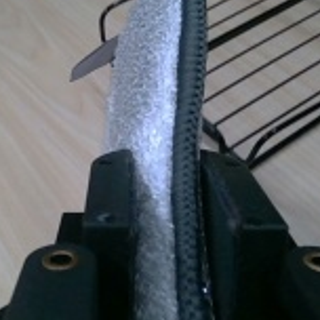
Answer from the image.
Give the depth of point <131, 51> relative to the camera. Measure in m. 0.138 m
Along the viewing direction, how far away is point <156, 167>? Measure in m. 0.095 m
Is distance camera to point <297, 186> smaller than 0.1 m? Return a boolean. false
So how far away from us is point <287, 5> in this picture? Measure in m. 0.376 m
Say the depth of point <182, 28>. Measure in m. 0.113 m
